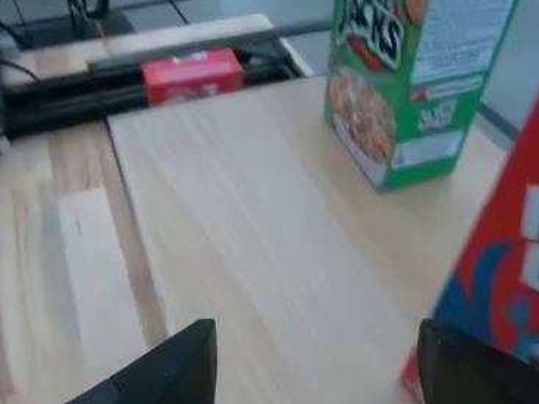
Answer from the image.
the red box at [197, 75] forward separation from fingertips along the gripper's axis: 28.7 cm
end effector approach distance the green cereal box at [414, 38]: 9.8 cm
planar TCP move to the green cereal box at [414, 38]: right: 4.1 cm and up: 7.2 cm
left-right and up-down from the gripper's centerline to the red box at [197, 75]: left: 7.1 cm and up: 6.2 cm
